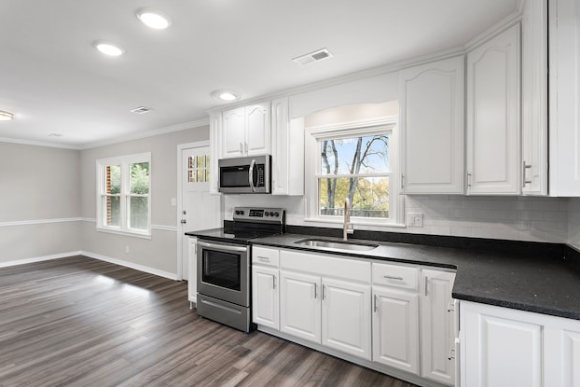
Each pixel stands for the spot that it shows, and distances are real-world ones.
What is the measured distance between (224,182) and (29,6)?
214 centimetres

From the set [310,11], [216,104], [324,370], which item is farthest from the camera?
[216,104]

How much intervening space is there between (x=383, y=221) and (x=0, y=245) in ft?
22.3

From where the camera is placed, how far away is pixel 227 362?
2375 mm

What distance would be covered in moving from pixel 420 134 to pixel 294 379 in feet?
6.76

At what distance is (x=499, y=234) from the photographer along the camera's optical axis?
7.27 feet

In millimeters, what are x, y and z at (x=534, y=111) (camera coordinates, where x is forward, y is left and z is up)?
(1448, -1216, 408)

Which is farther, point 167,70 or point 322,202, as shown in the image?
point 322,202

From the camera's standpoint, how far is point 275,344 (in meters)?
2.64

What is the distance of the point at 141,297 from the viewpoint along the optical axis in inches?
153

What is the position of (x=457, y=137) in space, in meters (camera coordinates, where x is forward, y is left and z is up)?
(2.11, -1.21, 0.40)

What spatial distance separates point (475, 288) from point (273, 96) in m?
2.52

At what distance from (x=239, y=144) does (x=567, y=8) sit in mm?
2761

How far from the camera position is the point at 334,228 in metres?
3.00

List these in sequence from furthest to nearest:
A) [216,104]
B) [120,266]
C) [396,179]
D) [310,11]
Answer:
1. [120,266]
2. [216,104]
3. [396,179]
4. [310,11]

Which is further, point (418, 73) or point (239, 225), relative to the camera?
point (239, 225)

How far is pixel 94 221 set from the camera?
6.24m

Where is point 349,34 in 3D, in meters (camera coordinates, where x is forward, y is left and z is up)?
(2.00, -0.40, 1.08)

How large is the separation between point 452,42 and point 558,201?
52.3 inches

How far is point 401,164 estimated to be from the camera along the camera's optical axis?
2358 mm

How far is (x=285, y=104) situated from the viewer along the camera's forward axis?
9.91ft

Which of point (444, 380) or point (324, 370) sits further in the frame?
point (324, 370)

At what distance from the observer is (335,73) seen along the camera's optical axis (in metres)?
2.61
